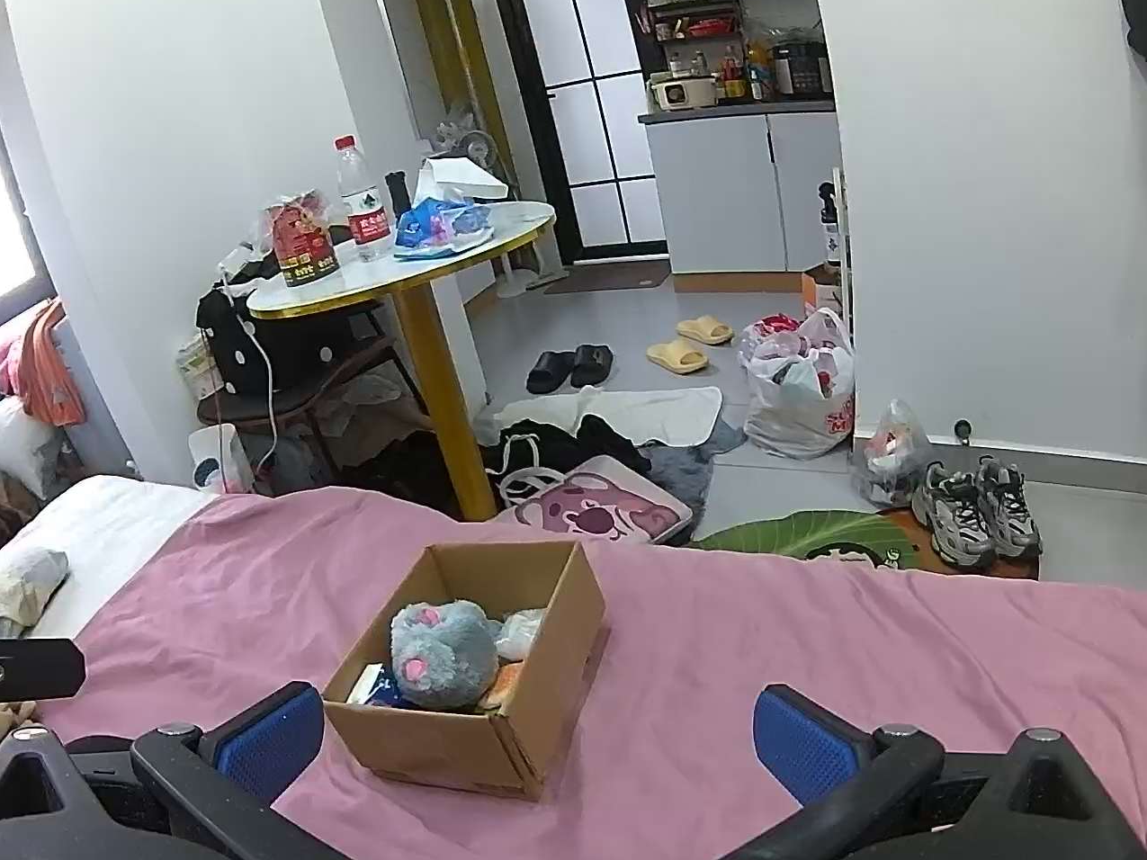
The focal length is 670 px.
Query: I'm wondering how far the plush @ <443, 649> is from the pink bedspread @ <258, 596>. In mm, please. Number only.
Result: 373
Query: Does the cardboard box @ <504, 755> measure wider than 90 mm across? Yes or no?
Result: Yes.
Query: Ranking the plush and the pink bedspread by distance from the camera, which comes out farther?
Result: pink bedspread
Query: How far does the camera sit from the cardboard box @ <504, 755>? In mm, please. Number only.
Result: 411
